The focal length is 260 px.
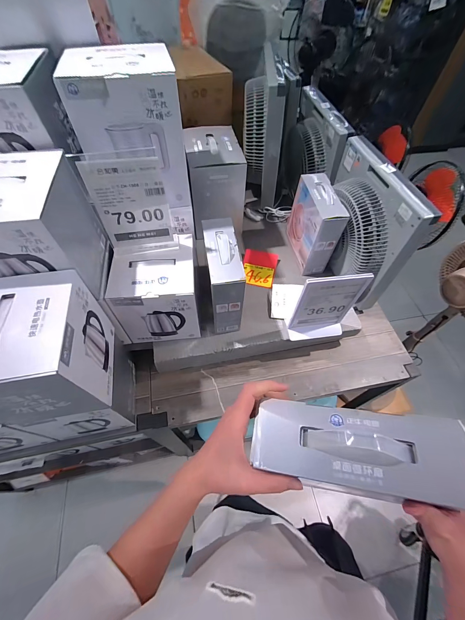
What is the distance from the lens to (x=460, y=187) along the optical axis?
0.88 meters

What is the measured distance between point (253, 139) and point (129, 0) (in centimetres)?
56.8

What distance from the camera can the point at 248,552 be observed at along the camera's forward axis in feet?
0.99

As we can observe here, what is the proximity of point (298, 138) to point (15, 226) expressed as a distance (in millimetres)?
917

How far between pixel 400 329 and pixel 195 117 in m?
1.19

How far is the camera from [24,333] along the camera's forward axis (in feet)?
1.24

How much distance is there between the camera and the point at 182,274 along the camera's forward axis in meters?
0.59

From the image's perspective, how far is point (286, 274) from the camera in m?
0.86

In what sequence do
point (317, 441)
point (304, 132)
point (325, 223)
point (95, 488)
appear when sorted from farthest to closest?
point (95, 488) > point (304, 132) > point (325, 223) > point (317, 441)

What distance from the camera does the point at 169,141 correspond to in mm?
516

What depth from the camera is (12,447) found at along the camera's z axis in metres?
0.61

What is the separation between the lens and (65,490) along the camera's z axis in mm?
1235

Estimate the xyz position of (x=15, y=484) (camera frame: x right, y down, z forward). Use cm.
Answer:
(-93.3, 75.0, 112.9)

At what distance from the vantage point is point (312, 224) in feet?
2.42

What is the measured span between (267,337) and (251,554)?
487 millimetres

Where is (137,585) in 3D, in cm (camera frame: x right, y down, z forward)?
(-11.6, 33.5, 32.0)

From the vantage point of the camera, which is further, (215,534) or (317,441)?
(215,534)

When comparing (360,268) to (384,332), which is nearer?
(360,268)

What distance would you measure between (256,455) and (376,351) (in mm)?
685

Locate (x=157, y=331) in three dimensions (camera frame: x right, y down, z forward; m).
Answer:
(-0.189, 0.054, 0.663)

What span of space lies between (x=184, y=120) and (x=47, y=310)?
72.8 cm

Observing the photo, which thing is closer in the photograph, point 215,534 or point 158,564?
point 158,564

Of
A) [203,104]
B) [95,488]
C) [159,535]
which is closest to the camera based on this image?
[159,535]
